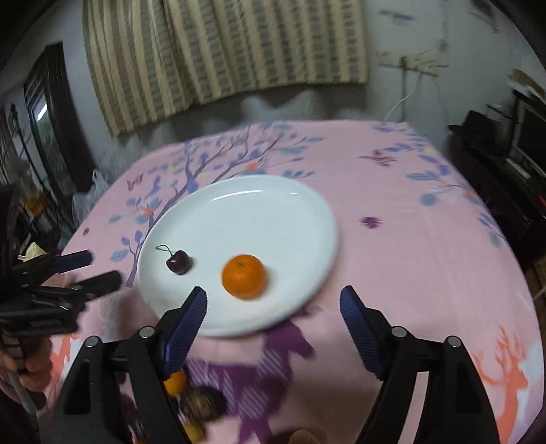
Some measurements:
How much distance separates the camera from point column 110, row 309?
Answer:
approximately 22.4 cm
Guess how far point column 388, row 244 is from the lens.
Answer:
approximately 23.1 cm
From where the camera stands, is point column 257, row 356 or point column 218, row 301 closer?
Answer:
point column 257, row 356
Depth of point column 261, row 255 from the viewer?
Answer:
approximately 25.5 cm
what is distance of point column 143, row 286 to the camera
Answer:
approximately 20.8 cm
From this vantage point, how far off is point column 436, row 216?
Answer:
approximately 23.9 cm
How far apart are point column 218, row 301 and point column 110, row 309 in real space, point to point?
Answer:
approximately 18.3 cm
